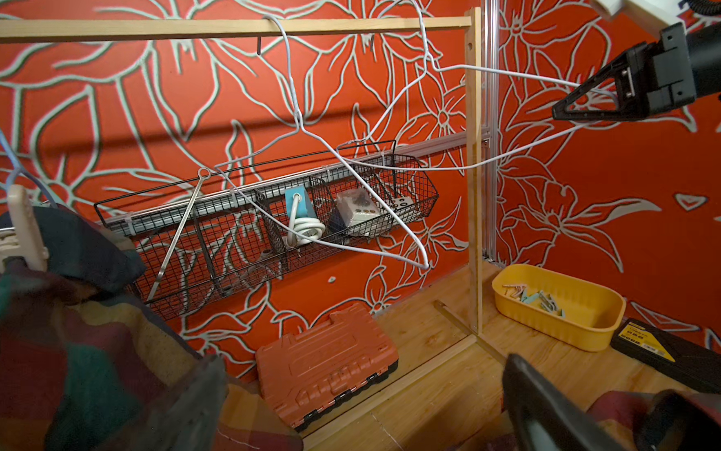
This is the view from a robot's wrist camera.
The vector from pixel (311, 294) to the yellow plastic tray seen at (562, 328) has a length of 0.558 meters.
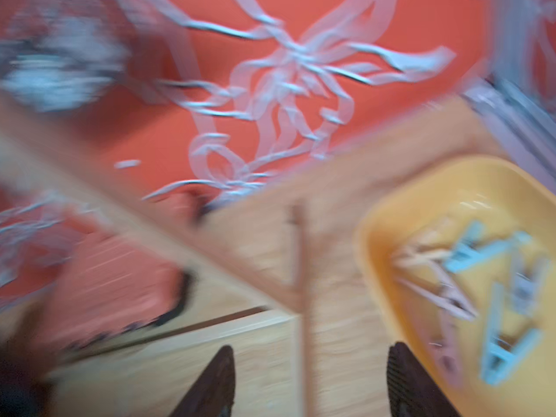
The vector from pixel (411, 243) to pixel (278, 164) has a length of 0.271 meters.
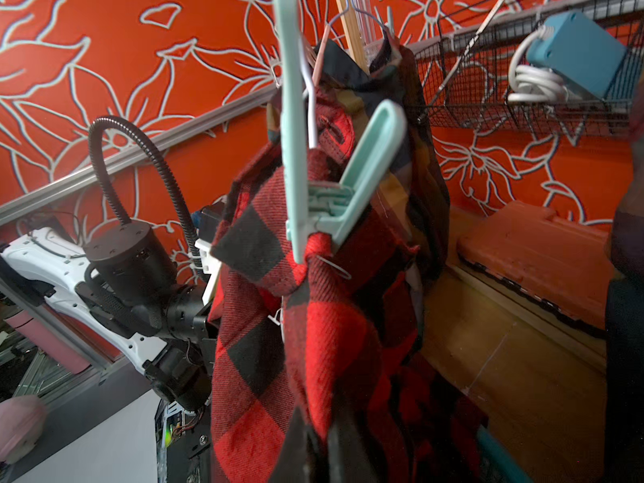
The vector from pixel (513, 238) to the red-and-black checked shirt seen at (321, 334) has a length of 0.594 meters.
